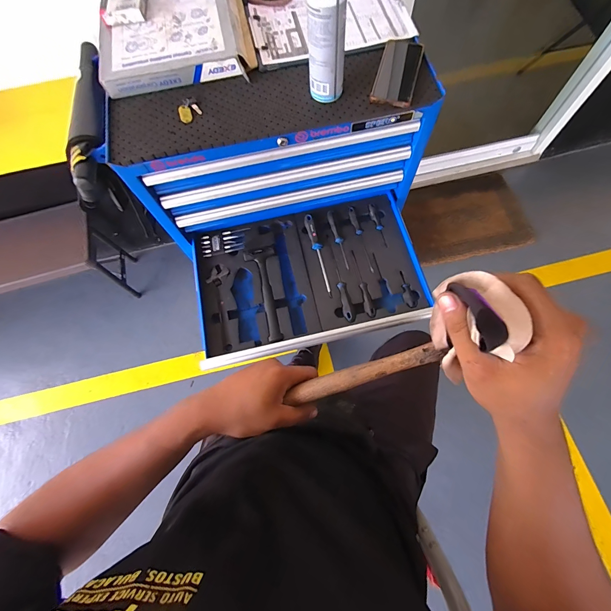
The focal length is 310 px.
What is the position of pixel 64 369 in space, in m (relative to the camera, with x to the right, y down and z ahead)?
(-1.188, 0.313, 1.581)

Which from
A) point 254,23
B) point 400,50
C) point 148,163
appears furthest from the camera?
point 400,50

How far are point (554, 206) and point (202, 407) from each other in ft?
9.089

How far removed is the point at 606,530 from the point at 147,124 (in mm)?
1884

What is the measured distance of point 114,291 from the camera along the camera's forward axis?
60.72 inches

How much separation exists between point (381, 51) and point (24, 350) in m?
1.930

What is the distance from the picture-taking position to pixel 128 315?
158.9 centimetres

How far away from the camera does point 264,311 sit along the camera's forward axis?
2.721ft

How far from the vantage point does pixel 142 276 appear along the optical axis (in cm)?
160.5

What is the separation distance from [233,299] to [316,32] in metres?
0.588

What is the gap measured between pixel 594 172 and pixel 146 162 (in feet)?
8.778

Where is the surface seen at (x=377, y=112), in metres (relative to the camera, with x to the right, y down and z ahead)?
(0.145, -0.386, 0.616)

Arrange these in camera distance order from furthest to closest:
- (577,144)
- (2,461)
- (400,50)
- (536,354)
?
(577,144)
(2,461)
(400,50)
(536,354)

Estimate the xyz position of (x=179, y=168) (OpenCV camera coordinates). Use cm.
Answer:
(-25.8, -28.3, 64.7)

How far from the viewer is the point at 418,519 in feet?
1.661

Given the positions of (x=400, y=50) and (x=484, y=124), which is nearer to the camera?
(x=400, y=50)

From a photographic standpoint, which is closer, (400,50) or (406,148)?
(406,148)

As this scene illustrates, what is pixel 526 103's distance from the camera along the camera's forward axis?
1.643m

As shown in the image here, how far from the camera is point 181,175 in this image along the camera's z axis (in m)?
0.671

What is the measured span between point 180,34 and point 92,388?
1.432 meters

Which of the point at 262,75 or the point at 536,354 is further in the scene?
the point at 262,75

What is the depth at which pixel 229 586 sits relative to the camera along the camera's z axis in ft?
0.748

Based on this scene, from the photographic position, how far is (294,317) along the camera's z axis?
82.1 cm
